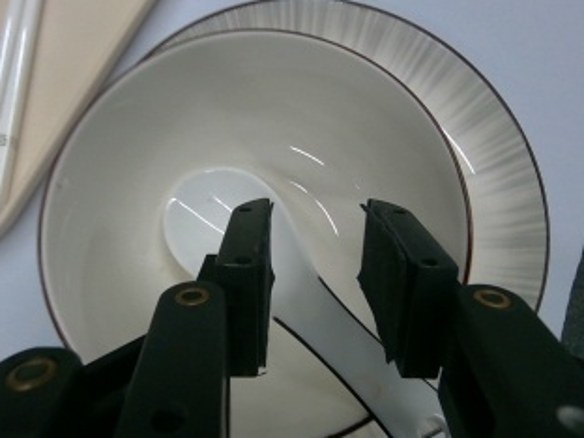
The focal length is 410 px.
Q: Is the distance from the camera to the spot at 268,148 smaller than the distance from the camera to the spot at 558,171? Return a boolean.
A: true
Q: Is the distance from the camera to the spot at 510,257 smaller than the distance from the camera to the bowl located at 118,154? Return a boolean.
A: false
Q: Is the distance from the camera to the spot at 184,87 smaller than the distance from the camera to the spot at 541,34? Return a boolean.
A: true
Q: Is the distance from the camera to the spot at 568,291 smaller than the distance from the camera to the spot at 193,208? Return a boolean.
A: false
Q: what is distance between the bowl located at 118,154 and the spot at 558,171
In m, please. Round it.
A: around 0.21 m
